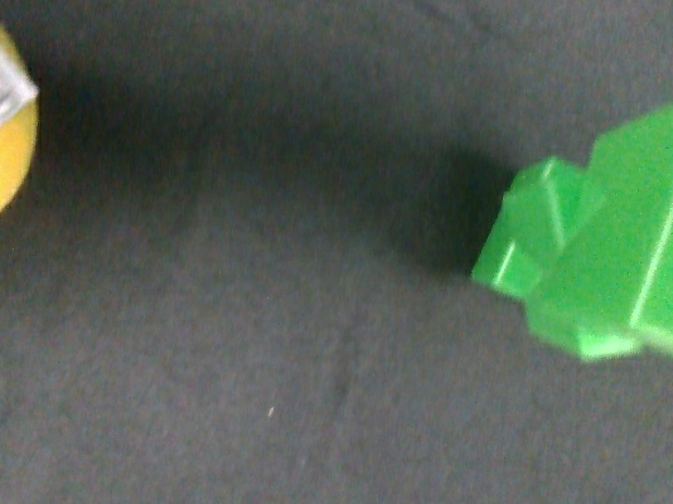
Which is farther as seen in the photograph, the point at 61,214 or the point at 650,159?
the point at 61,214

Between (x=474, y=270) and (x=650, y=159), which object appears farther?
(x=474, y=270)

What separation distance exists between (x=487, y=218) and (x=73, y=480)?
0.129 meters

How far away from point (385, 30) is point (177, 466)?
0.418 feet

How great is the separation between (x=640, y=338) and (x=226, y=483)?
14.1 cm

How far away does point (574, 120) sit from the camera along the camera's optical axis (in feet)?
0.653

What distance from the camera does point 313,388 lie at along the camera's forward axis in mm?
204

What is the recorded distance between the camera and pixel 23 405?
0.206m

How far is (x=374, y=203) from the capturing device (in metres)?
0.202

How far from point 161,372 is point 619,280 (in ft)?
0.454

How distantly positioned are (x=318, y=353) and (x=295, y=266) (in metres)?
0.024

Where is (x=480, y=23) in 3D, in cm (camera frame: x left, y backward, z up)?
(-3.8, -19.9, 6.0)

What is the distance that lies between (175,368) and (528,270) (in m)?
0.097

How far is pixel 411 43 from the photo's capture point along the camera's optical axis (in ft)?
0.656

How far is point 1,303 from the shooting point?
8.11 inches

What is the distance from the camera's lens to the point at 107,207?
8.04 inches

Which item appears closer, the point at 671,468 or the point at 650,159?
the point at 650,159

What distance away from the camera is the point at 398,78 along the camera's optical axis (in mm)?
200

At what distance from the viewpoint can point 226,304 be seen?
20.4 cm

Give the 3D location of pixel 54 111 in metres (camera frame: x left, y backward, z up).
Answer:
(0.074, -0.204, 0.037)

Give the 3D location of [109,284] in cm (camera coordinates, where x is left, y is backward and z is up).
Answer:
(6.0, -20.5, -0.9)
